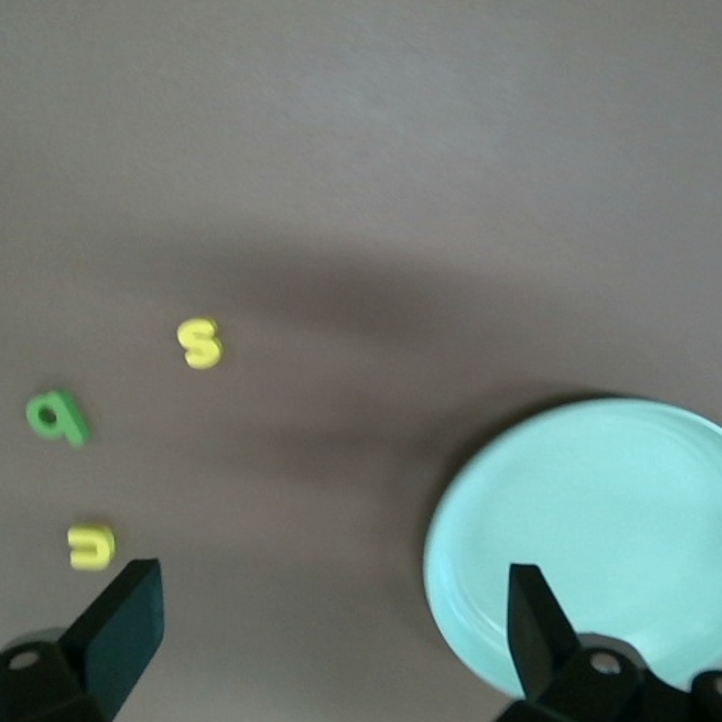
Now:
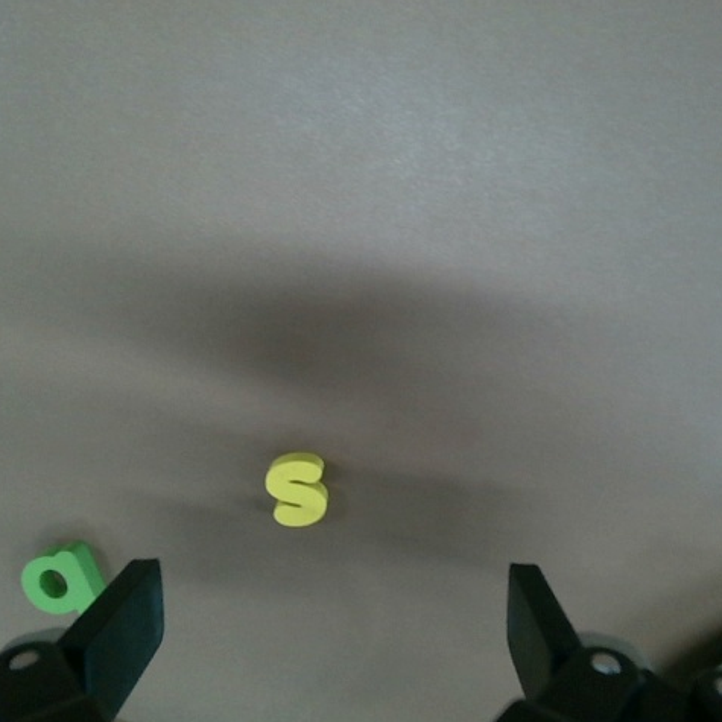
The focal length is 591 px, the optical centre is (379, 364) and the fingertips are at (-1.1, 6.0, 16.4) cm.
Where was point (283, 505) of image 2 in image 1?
[192, 352]
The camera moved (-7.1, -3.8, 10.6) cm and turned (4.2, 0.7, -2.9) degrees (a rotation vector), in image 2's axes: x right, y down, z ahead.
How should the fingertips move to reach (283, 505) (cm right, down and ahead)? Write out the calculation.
In image 1: (192, 352)
Lens distortion: small
Without the rotation = (192, 352) rotated by (-4.2, -0.7, 2.9) degrees = (184, 386)
Shift in y = 386 − 505 = -119 px
Pixels from centre = 386 − 364 = 22 px
Depth = (focal length × move down − pixels from centre × move ahead) ÷ shift = (591 × (-3.8) − 22 × 10.6) ÷ (-119) = (-2245.8 − 233.2) ÷ (-119) = -2479 ÷ (-119) = 20.8 cm
Right of the camera = (x − centre x) × depth ÷ focal length = (283 − 379) × 20.8 ÷ 591 = -3.4 cm
Down from the camera = (y − centre y) × depth ÷ focal length = (505 − 364) × 20.8 ÷ 591 = 5.0 cm
From the fingertips = (right, down, depth) − fingertips = (-3.4, 5.0, 20.8) − (-1.1, 6.0, 16.4) = (-2.3, -1.0, 4.4) cm
Between the fingers? no
